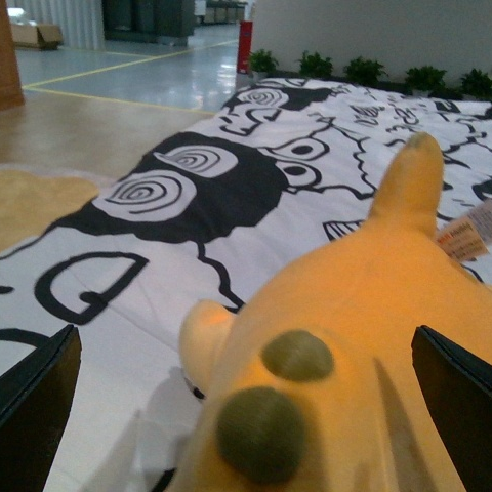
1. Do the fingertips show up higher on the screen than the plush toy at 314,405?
Yep
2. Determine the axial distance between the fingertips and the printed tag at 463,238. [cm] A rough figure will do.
11
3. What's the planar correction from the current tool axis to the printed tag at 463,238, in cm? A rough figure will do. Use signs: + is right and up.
12, -3
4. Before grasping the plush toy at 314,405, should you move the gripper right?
Yep
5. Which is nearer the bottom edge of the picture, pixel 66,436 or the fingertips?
Pixel 66,436
